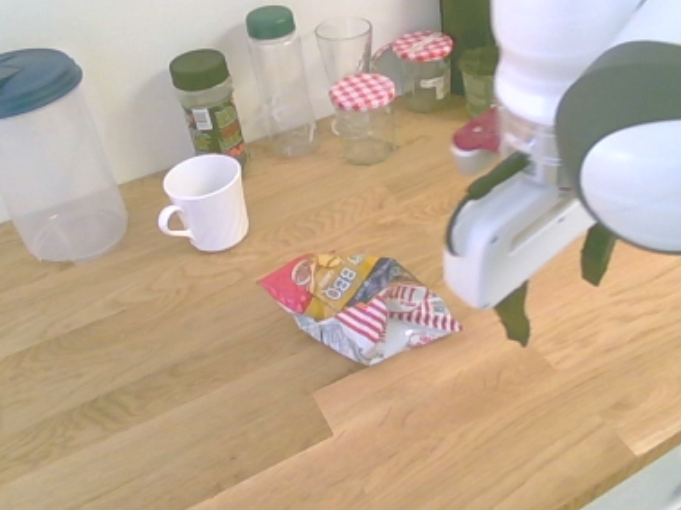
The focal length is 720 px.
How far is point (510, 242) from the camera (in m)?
0.442
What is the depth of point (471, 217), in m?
0.420
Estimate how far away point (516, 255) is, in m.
0.449
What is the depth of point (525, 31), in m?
0.361
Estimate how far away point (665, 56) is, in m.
0.261
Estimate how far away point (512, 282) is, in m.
0.462
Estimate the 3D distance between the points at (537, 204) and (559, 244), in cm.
5.7
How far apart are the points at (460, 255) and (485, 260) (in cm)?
1.5
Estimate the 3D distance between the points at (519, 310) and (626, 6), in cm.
23.7
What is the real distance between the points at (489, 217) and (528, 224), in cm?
4.0
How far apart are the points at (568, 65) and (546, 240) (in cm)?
13.9
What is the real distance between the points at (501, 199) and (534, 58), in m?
0.094
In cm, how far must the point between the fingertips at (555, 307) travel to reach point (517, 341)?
5.0
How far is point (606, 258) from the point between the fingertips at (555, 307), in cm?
5.6
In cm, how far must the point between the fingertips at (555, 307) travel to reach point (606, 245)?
6.5
